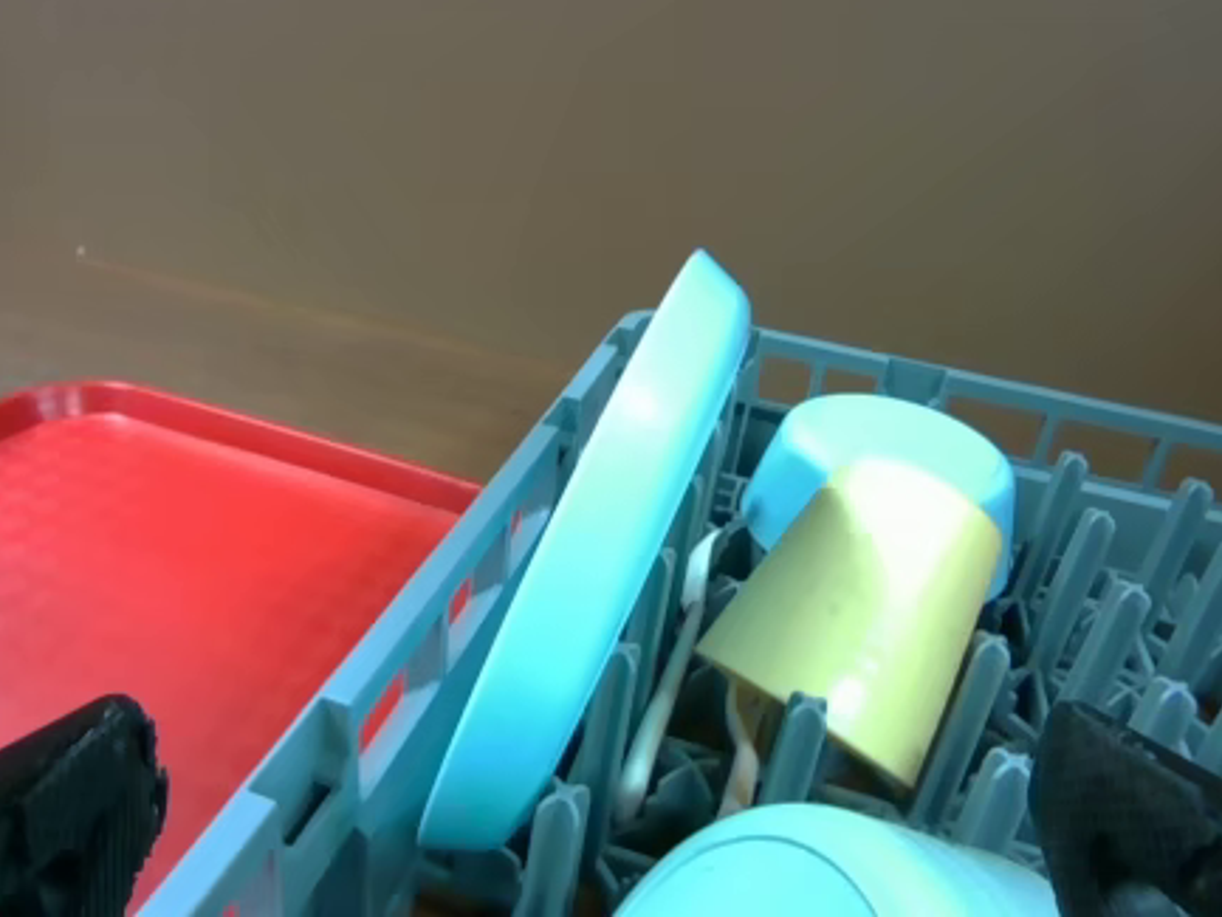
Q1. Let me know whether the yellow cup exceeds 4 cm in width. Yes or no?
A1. Yes.

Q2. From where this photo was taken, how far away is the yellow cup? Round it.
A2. 26 cm or so.

